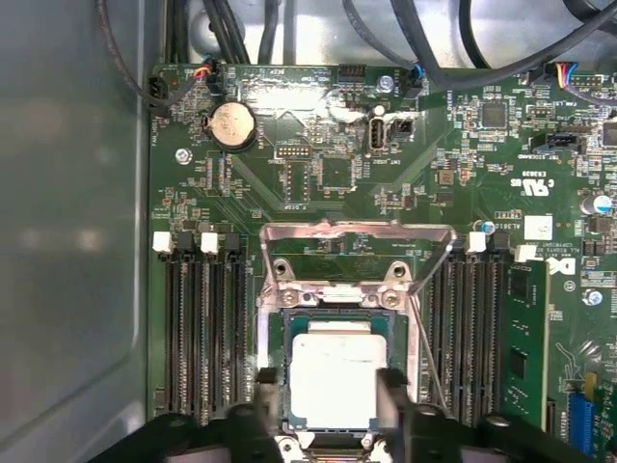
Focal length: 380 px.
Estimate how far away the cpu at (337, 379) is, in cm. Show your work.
True size: about 5.1 cm
Edges: (337, 320), (337, 429)
Apparent size = 429 - 320 = 109 px
Distance from the camera = focal length * true size / apparent size = 380 * 5.1 / 109 = 17.8 cm
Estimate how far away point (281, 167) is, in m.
0.18
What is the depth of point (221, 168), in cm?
18.1
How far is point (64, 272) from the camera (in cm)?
12.3
